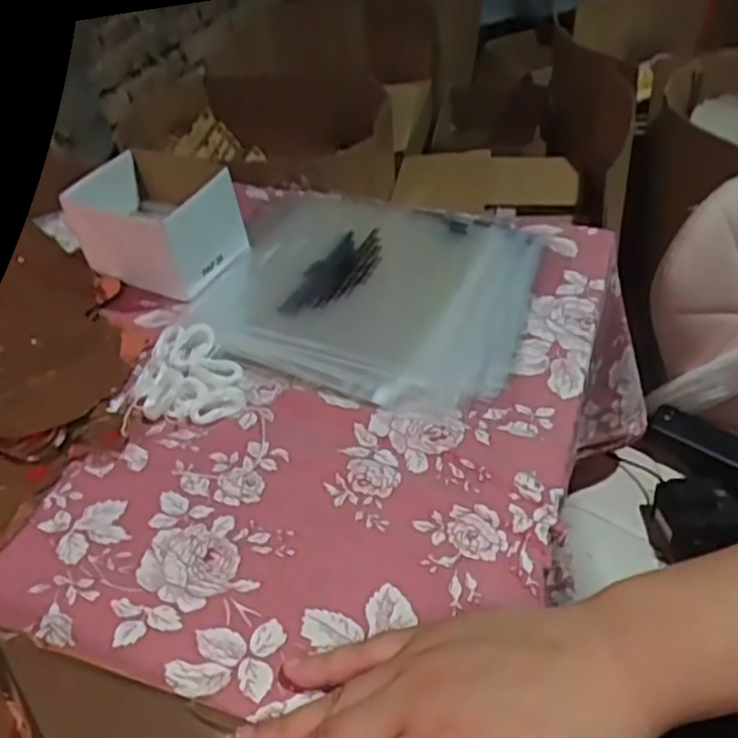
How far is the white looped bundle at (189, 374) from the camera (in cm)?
53.5
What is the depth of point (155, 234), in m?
0.599
